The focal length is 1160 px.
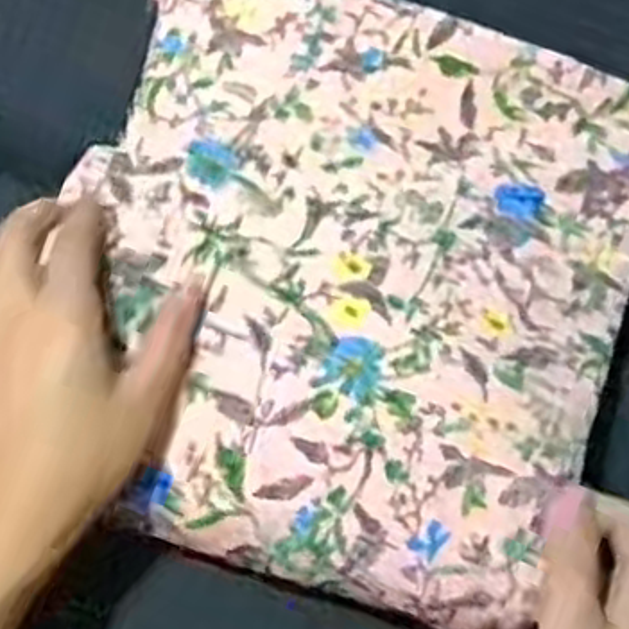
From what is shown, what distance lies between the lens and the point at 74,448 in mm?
428

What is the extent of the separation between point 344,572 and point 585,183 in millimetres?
210

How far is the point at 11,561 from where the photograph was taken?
0.412 metres

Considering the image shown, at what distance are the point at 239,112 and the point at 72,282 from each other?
12.6cm

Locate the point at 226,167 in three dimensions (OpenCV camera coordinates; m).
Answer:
(-0.039, -0.065, 0.509)

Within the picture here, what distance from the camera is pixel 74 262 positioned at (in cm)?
44.9

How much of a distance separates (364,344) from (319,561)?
0.088m

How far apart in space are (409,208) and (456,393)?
0.091 m

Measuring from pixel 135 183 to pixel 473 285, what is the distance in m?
0.152

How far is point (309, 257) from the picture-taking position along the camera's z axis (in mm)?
490

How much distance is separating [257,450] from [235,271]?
79 mm

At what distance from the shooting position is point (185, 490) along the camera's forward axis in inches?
17.87

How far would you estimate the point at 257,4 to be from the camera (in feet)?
1.759

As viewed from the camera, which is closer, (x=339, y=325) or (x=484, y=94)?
(x=339, y=325)

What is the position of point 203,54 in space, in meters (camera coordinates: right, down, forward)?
(-0.051, -0.120, 0.533)

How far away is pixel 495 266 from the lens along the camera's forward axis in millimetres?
505

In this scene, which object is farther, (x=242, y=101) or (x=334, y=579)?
(x=242, y=101)

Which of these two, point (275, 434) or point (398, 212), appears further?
point (398, 212)

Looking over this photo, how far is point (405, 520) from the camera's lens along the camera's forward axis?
1.468ft

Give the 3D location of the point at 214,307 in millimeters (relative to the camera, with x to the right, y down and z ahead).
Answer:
(-41, -3, 477)

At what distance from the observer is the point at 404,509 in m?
0.448
